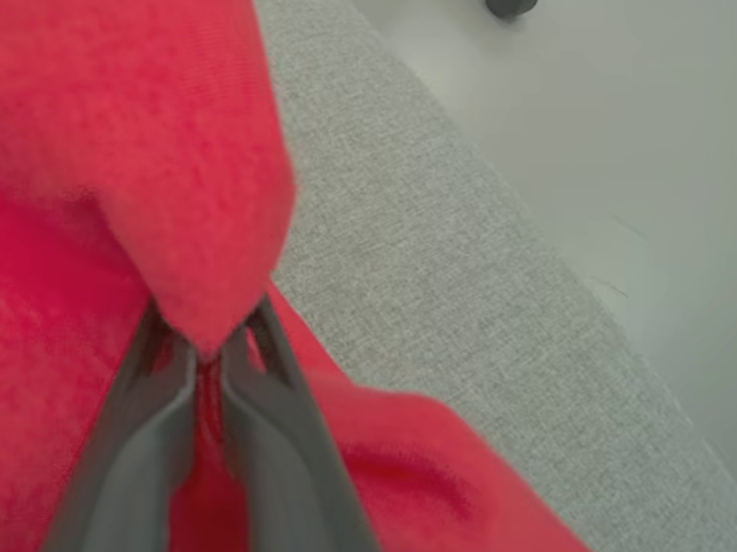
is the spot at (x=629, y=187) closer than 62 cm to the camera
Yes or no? No
